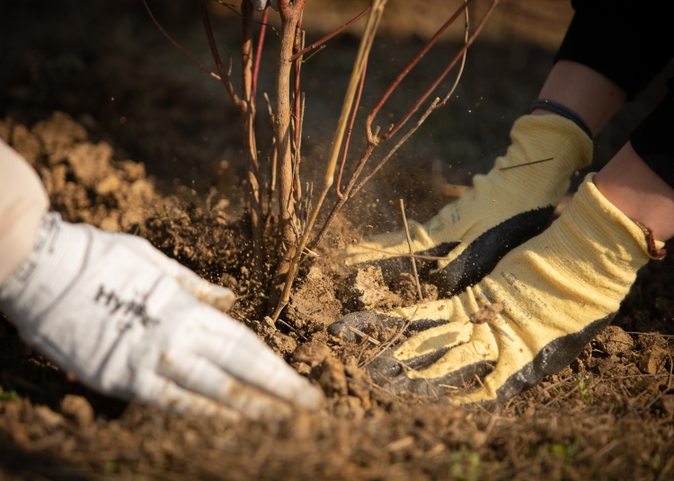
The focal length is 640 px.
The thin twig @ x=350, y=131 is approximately 0.4 centimeters in width.
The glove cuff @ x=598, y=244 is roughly 8.2 centimeters across.
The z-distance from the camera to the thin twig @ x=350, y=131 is 46.0 centimeters.
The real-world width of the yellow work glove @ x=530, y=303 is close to 8.9 centimeters.
